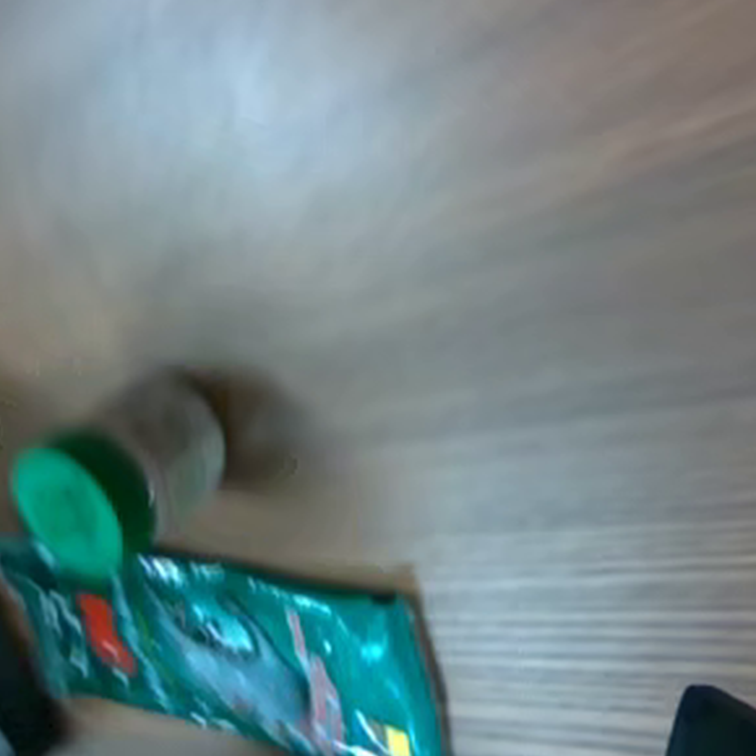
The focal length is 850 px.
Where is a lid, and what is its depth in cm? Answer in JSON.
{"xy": [79, 483], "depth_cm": 35.6}
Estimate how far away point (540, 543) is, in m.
0.347
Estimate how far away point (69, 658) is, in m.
0.574
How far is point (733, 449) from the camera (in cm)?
28.8
